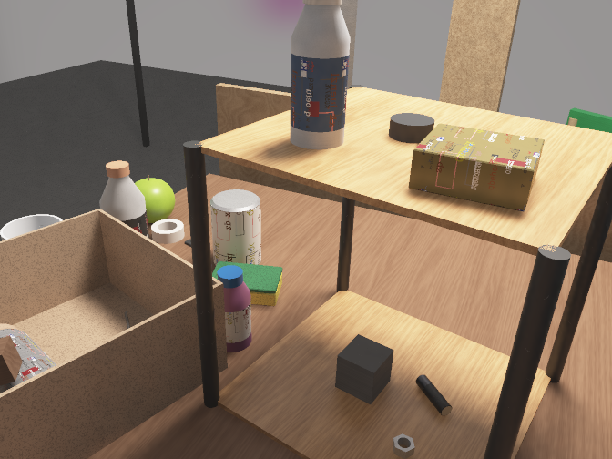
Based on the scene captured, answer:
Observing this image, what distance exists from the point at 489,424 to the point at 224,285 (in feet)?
1.07

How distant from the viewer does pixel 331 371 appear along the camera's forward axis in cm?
64.2

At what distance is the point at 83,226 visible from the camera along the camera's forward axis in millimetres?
731

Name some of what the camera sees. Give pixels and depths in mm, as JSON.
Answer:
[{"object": "nut", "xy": [404, 442], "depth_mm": 549}, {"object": "bottle", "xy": [319, 76], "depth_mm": 430}, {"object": "block", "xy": [363, 368], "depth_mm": 582}]

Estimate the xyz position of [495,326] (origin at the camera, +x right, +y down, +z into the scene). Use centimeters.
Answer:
(25.3, 12.9, 73.6)

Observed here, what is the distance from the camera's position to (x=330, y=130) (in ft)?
1.49

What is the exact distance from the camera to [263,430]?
56.3 centimetres

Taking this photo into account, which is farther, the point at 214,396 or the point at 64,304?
the point at 64,304

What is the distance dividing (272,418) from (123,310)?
11.07 inches

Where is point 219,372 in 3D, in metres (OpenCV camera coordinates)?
(-0.101, 0.167, 0.642)

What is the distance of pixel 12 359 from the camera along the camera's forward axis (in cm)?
52.5

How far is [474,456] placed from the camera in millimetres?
542

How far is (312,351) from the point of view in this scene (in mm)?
672

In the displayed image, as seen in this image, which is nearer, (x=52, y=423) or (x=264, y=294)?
(x=52, y=423)

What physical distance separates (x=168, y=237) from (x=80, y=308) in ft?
0.67

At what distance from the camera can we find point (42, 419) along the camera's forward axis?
0.48 m

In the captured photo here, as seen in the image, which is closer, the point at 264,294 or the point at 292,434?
the point at 292,434

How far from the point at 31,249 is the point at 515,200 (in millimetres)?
584
